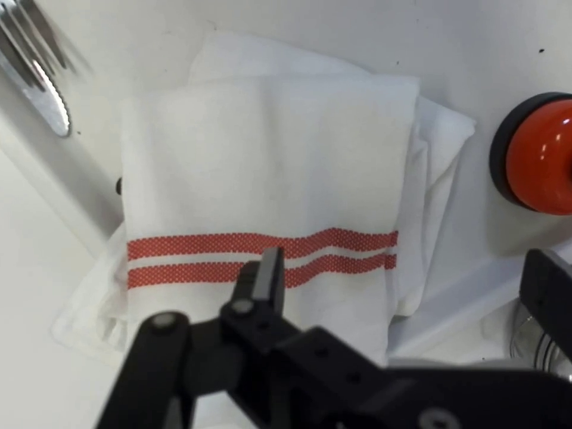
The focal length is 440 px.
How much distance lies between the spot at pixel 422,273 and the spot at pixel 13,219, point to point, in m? 0.238m
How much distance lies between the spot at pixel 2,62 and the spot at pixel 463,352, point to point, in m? 0.328m
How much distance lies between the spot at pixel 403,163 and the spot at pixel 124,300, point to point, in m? 0.153m
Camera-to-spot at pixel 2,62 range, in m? 0.234m
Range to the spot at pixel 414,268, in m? 0.249m
